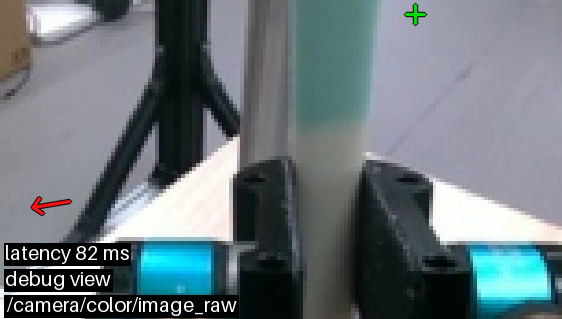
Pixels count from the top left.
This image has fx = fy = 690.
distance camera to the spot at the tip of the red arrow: 150 cm
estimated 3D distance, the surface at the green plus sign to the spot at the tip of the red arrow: 172 cm
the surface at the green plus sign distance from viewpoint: 267 cm
